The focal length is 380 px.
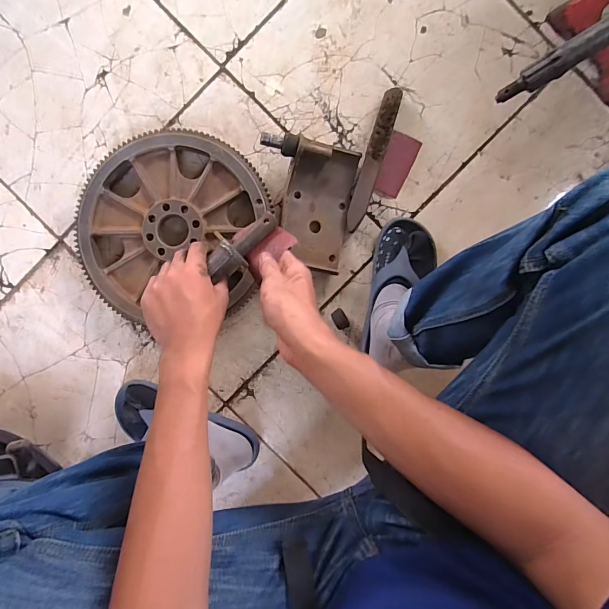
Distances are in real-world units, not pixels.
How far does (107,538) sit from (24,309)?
50.3 cm

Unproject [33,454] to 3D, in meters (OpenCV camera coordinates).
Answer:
(-0.435, 0.240, 0.579)

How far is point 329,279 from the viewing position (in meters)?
0.663

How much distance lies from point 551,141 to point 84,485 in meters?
0.829

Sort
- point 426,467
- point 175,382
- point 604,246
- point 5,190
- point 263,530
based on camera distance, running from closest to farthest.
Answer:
1. point 604,246
2. point 426,467
3. point 175,382
4. point 263,530
5. point 5,190

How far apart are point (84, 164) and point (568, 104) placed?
80.9cm

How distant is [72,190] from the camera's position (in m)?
0.634

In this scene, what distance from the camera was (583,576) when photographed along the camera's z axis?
0.797 ft

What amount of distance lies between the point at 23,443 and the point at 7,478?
0.052 m

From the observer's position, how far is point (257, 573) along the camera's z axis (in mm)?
352

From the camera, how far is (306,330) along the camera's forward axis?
342 mm

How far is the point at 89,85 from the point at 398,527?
2.563ft

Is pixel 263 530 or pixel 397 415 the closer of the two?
pixel 397 415

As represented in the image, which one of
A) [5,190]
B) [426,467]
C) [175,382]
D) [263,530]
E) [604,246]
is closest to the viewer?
[604,246]

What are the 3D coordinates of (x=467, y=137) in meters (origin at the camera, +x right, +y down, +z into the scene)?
(0.266, -0.277, 0.663)

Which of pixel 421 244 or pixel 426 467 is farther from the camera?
pixel 421 244

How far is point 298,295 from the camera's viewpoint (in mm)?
357

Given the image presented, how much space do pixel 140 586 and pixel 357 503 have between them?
224mm

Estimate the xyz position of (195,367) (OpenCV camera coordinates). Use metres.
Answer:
(-0.105, 0.061, 0.359)

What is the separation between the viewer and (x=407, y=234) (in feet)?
2.064

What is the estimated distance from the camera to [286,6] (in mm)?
627

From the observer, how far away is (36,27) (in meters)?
0.607
